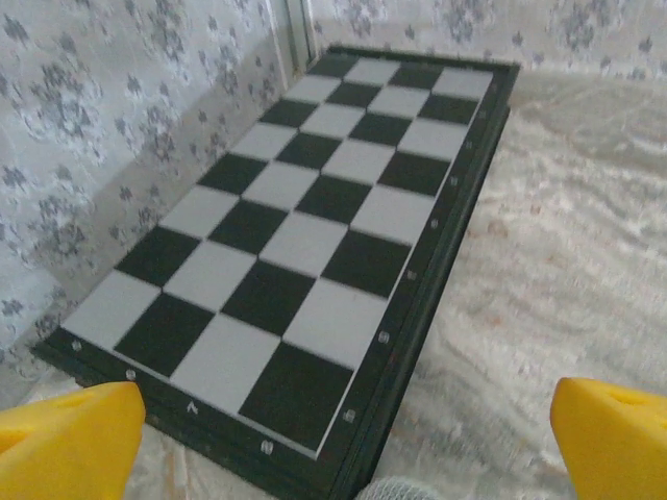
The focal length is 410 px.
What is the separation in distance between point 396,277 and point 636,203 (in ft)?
0.647

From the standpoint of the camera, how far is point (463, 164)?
27.2 centimetres

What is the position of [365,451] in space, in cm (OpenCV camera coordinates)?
(1.1, 8.4, 16.9)

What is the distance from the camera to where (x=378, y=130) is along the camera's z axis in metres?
0.306

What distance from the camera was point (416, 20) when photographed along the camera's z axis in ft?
1.484

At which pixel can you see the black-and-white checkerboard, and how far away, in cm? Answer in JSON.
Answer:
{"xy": [313, 208], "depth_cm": 26.1}

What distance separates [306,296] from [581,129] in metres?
0.286

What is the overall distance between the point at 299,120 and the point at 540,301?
0.219 meters

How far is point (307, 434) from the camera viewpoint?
17.3 centimetres

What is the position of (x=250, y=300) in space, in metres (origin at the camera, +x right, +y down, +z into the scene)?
(-0.048, 0.027, 0.221)

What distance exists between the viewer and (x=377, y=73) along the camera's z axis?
1.182 feet

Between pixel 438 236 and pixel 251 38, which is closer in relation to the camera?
pixel 438 236

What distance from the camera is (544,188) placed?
0.306 metres

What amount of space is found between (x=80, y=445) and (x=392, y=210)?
0.204 m

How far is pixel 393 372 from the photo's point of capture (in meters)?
0.189

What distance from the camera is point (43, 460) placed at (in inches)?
2.55

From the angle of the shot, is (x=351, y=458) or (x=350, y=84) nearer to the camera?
(x=351, y=458)

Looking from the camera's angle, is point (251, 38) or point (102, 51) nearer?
point (102, 51)
